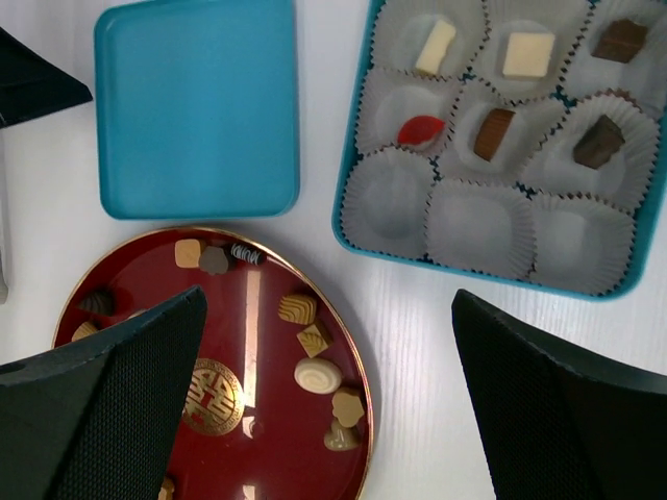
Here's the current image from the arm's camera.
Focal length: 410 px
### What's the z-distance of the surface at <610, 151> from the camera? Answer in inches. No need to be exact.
That's 10 in.

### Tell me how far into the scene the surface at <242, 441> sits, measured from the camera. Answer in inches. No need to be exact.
That's 14 in.

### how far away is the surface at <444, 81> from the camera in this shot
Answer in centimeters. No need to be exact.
It's about 28 cm away.

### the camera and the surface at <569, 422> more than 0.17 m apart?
No.

